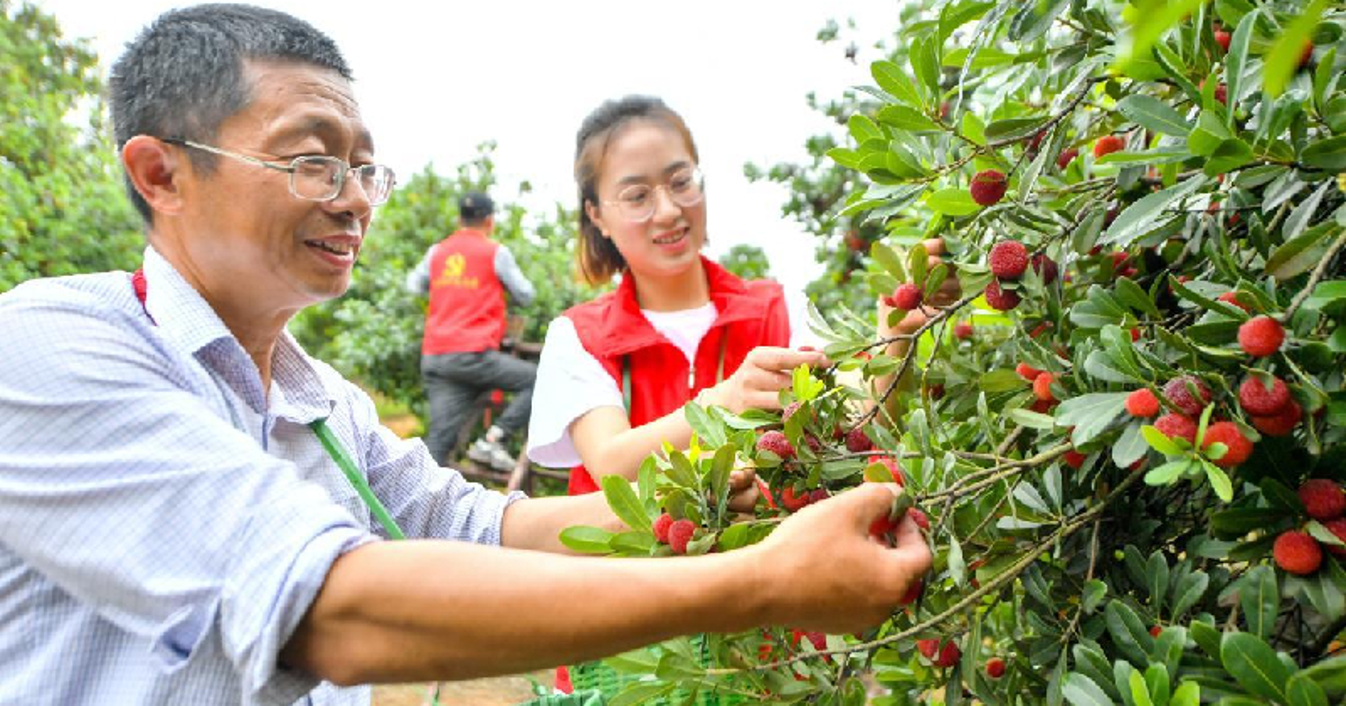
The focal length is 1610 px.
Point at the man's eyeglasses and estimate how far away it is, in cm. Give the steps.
Pixel: (315, 173)
Edge pixels: (164, 140), (391, 189)
Apparent size = sqrt((391 - 164)^2 + (189 - 140)^2) = 232 px
Actual size ≈ 17.8 cm
Depth = focal length * actual size / apparent size = 1610 * 17.8 / 232 = 123.5 cm
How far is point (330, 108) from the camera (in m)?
1.25
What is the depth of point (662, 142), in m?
1.76
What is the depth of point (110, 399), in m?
1.04
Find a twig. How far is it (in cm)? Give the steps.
Pixel: (976, 594)
Edge pixels: (710, 674), (1141, 476)
Apparent size = sqrt((1141 - 710)^2 + (674 - 476)^2) = 474 px
Actual size ≈ 31.6 cm
Depth = focal length * actual size / apparent size = 1610 * 31.6 / 474 = 107.3 cm
